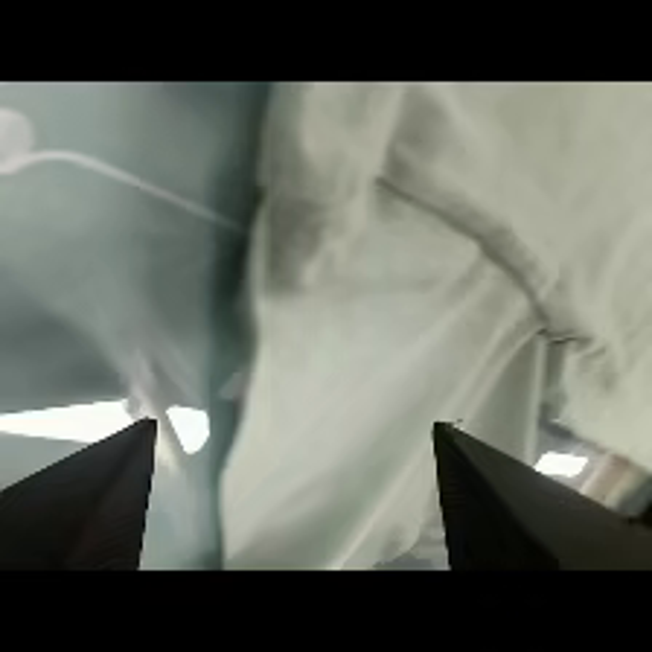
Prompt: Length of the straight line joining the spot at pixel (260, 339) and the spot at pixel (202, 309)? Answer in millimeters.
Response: 25mm.

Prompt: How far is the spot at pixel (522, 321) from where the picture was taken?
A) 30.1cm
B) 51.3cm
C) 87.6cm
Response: A

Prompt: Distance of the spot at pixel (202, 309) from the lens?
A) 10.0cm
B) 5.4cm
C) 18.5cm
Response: C

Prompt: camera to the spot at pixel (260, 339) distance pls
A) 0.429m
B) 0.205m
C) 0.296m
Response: B

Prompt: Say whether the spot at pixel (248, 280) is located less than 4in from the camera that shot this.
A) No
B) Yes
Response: A

